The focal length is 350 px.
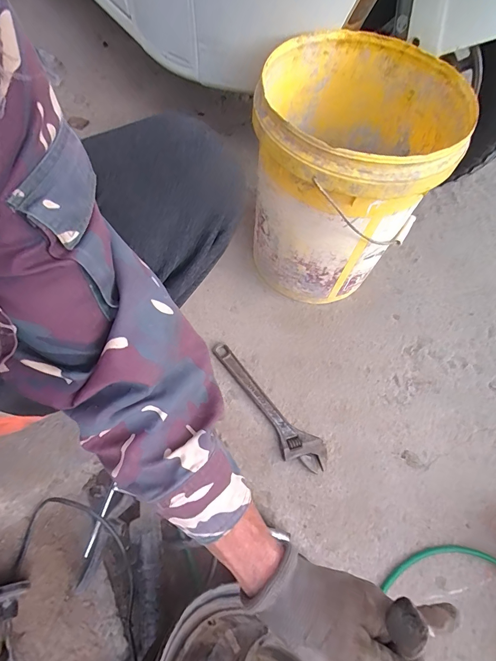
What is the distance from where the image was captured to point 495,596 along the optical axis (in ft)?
1.720

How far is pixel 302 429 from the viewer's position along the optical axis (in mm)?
626

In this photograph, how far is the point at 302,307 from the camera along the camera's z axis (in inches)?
29.24

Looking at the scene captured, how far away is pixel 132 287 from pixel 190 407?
125 millimetres

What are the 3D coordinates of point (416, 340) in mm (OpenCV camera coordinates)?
(341, 21, 712)

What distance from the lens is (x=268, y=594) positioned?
0.904 feet

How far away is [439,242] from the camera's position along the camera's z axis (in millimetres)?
811

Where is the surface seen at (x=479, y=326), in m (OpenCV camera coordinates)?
(0.482, -0.008, 0.734)

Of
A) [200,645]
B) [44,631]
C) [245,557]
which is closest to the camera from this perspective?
[245,557]

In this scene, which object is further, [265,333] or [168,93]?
[168,93]

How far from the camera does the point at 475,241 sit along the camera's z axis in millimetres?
825

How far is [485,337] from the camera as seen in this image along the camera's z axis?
28.50 inches

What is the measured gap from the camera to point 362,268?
25.32 inches

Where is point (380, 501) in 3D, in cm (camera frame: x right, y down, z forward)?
(21.8, 28.0, 57.8)

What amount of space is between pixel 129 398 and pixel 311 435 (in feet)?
1.337

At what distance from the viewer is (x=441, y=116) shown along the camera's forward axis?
498 millimetres

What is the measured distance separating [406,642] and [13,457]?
526mm

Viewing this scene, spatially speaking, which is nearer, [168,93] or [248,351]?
[248,351]

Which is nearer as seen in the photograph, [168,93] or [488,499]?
[488,499]

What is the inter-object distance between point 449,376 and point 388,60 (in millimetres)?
543

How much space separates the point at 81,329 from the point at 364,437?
0.528 m

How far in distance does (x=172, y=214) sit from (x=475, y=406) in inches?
25.50

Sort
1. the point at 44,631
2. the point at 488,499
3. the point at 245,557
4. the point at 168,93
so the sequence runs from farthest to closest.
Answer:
the point at 168,93 → the point at 488,499 → the point at 44,631 → the point at 245,557
